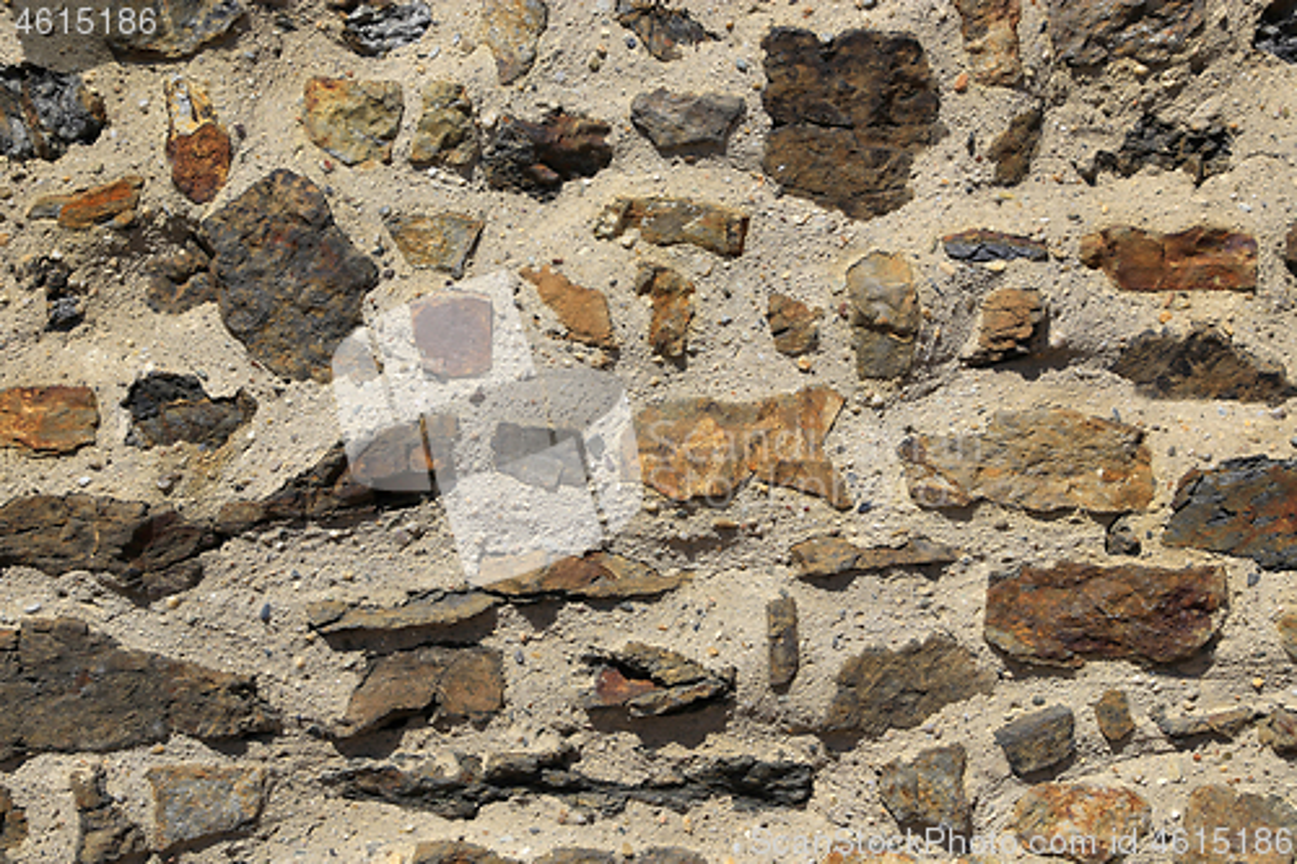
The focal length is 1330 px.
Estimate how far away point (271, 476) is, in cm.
135.0
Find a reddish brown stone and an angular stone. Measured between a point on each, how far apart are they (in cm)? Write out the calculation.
Reddish brown stone: pixel (1103, 613), depth ~ 133.2 cm
Angular stone: pixel (1033, 465), depth ~ 133.6 cm
Offset across the image ~ 16.4 cm
Depth offset = 133.6 - 133.2 = 0.4 cm
Distance = sqrt(offset across the image**2 + depth offset**2) = sqrt(16.4**2 + 0.4**2) = 16.4 cm
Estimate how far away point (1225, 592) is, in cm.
132.7
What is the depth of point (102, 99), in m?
1.362
